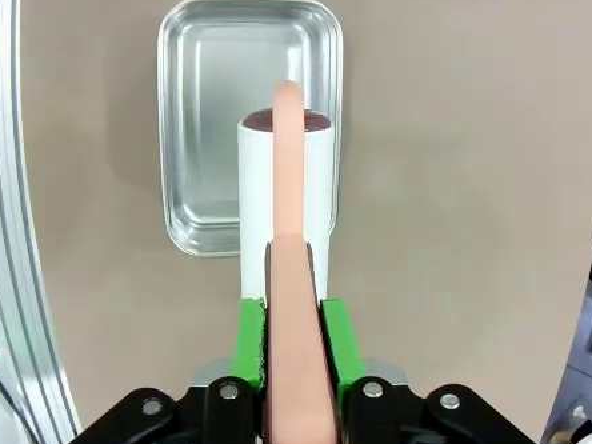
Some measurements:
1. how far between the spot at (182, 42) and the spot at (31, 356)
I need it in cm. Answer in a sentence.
The distance from the spot at (182, 42) to the spot at (31, 356) is 45.6 cm.
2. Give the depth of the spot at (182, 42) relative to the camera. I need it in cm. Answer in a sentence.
The estimated depth of the spot at (182, 42) from the camera is 33.9 cm.
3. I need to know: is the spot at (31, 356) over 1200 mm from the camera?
Nope
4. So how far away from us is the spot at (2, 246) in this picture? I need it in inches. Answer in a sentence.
The depth of the spot at (2, 246) is 19.9 in.
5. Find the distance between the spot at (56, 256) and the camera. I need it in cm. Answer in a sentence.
In this image, the depth of the spot at (56, 256) is roughly 38.0 cm.
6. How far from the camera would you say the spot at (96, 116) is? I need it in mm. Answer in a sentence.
The camera is separated from the spot at (96, 116) by 355 mm.
